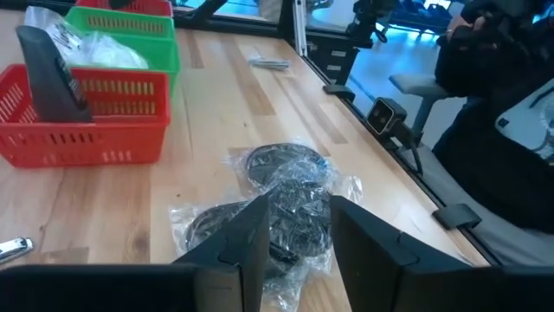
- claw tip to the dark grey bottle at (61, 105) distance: 0.265 m
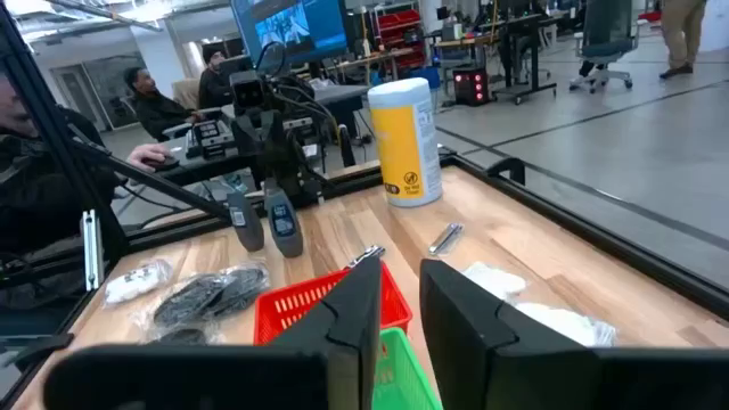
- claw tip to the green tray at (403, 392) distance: 0.266 m
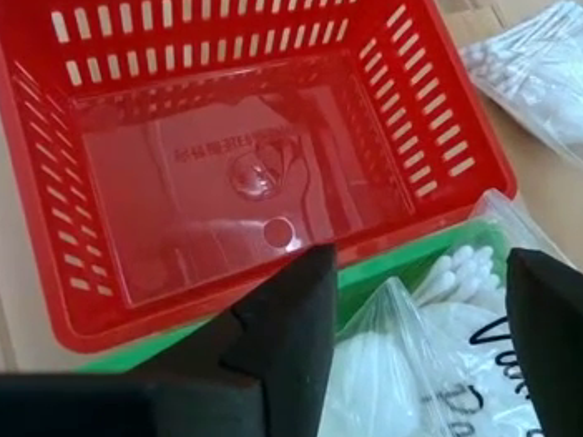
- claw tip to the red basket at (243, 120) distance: 0.143 m
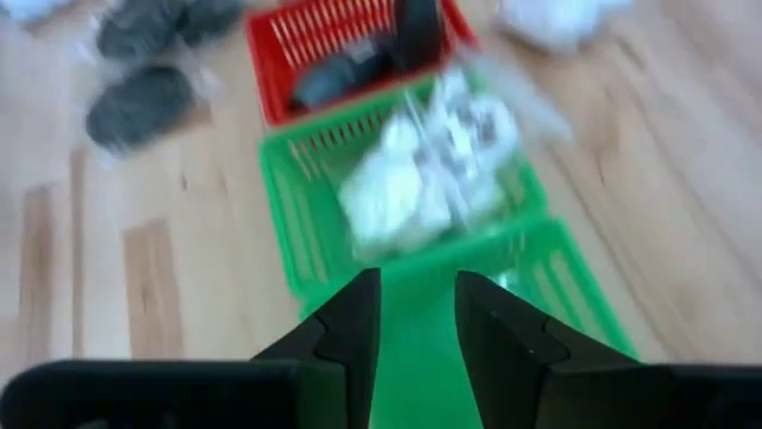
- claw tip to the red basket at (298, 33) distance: 0.282 m
